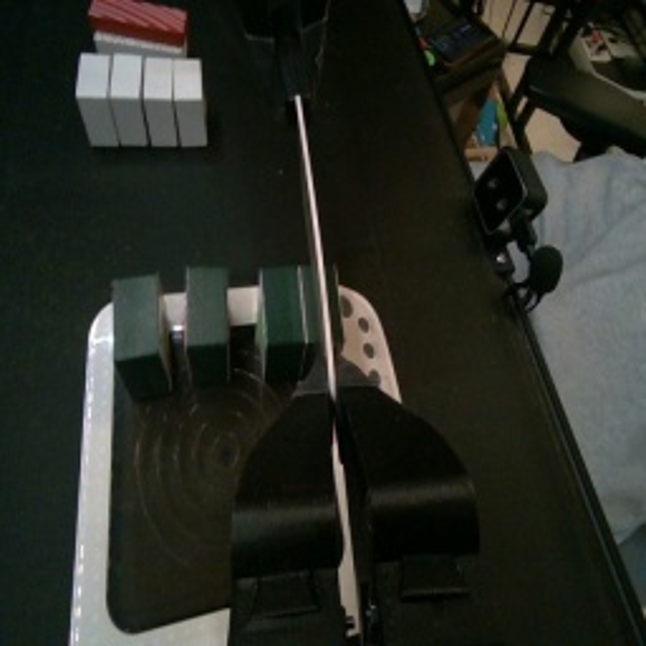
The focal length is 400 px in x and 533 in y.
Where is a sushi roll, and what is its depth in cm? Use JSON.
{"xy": [210, 334], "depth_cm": 19.7}
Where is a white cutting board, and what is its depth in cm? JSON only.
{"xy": [152, 505], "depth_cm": 19.7}
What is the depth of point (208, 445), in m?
0.21
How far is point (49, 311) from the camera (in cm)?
25.3
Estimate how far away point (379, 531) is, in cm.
7.1
